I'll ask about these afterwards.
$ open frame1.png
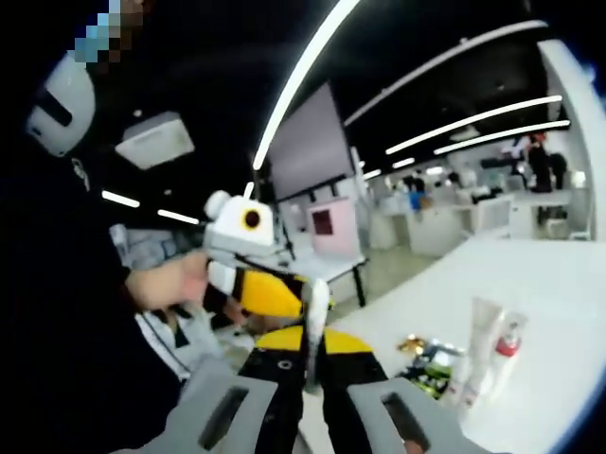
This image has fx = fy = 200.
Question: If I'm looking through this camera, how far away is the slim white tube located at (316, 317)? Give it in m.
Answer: From the lens, the slim white tube located at (316, 317) is about 0.10 meters away.

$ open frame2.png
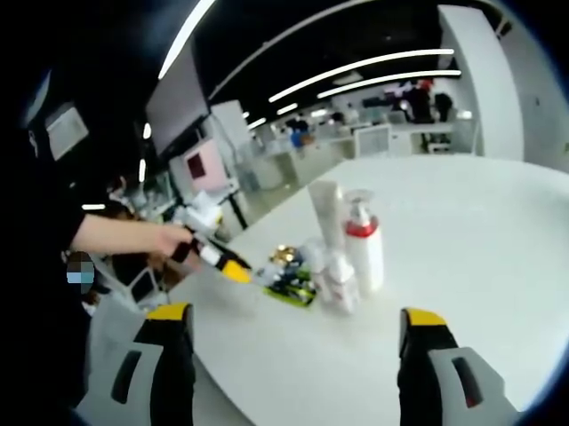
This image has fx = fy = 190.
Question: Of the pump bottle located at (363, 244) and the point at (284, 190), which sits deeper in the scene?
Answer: In terms of distance to the camera, between the pump bottle located at (363, 244) and the point at (284, 190) the larger belongs to the point at (284, 190).

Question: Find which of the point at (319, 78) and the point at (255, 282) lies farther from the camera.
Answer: Of the two, the point at (319, 78) and the point at (255, 282), the farther is the point at (319, 78).

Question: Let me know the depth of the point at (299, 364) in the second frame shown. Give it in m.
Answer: The point at (299, 364) in the second frame shown is at a depth of 0.21 meters.

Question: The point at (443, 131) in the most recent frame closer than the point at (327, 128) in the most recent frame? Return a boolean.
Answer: True

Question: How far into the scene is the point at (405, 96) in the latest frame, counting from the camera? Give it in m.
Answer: The point at (405, 96) in the latest frame has a depth from the camera of 2.96 meters.

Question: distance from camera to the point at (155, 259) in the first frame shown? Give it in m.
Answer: From where the picture was taken, the point at (155, 259) in the first frame shown is about 3.91 meters away.

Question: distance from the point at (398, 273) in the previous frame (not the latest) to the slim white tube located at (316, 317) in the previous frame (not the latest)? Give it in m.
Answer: The Euclidean distance from the point at (398, 273) in the previous frame (not the latest) to the slim white tube located at (316, 317) in the previous frame (not the latest) measures 2.70 meters.

